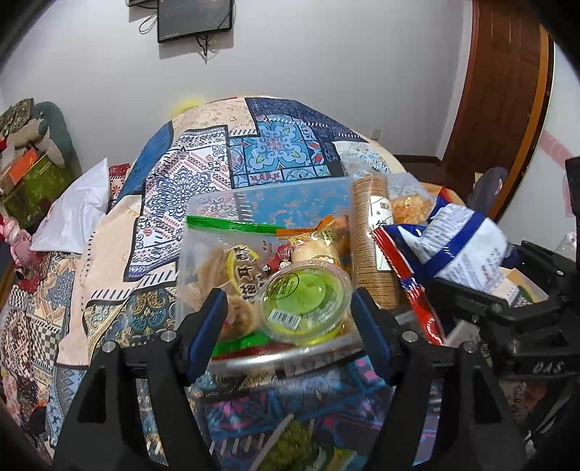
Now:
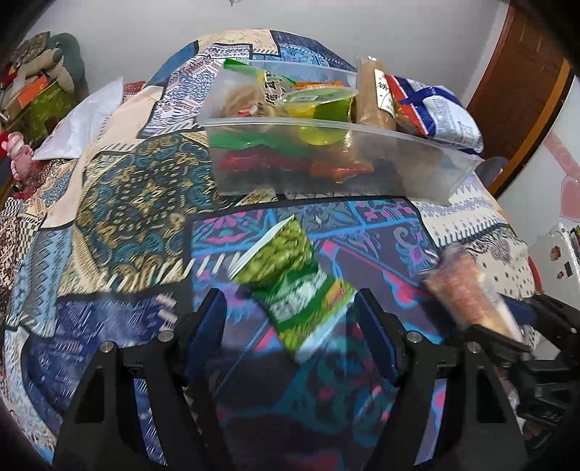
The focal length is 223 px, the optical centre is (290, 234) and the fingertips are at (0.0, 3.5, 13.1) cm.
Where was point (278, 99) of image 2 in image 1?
[256, 295]
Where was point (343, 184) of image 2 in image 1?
[342, 351]
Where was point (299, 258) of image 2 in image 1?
[300, 458]
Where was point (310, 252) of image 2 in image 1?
[310, 448]
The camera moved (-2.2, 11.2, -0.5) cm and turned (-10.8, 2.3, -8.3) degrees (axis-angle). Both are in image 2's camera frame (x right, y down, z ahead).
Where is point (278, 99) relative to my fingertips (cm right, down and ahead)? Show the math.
Match in image 1: (256, 295)
Lens distortion: too large to triangulate
Depth by eye ~ 13.8 cm
Right of the camera ~ -0.9 cm
Down from the camera ~ -9.6 cm
Offset = (right, down, depth) - fingertips = (-0.9, -9.6, 13.8) - (0.0, 3.5, 13.1) = (-0.9, -13.1, 0.7) cm
Between the fingers? no
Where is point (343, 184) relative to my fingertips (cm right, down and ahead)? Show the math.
Match in image 1: (342, 351)
Lens distortion: too large to triangulate
Depth by eye ~ 18.4 cm
Right of the camera = (x - centre x) * depth / focal length = (343 - 290) * 18.4 / 223 = 4.4 cm
Down from the camera = (y - centre y) * depth / focal length = (184 - 234) * 18.4 / 223 = -4.1 cm
Offset = (right, down, depth) - fingertips = (4.4, -4.1, 18.4) - (0.0, 3.5, 13.1) = (4.4, -7.6, 5.3) cm
Between the fingers? no
